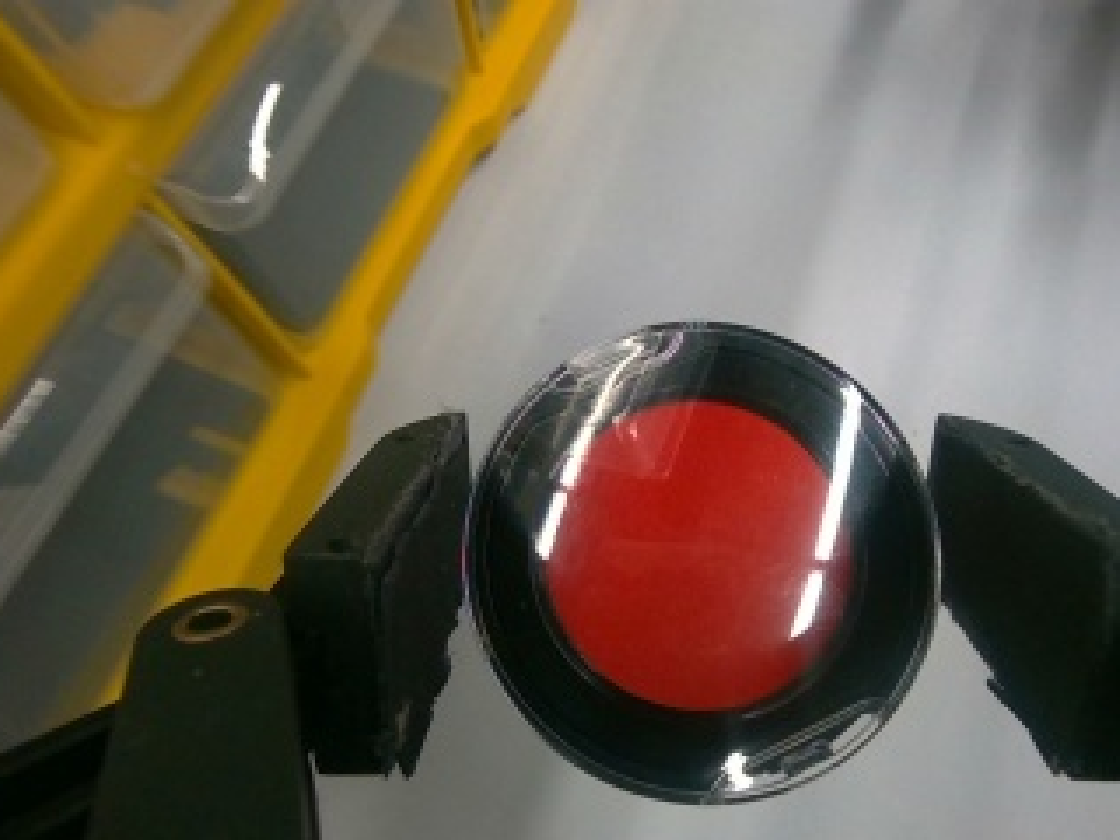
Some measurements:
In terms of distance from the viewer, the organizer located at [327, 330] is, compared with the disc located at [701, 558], farther.
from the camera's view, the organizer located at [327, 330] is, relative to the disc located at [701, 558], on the left.
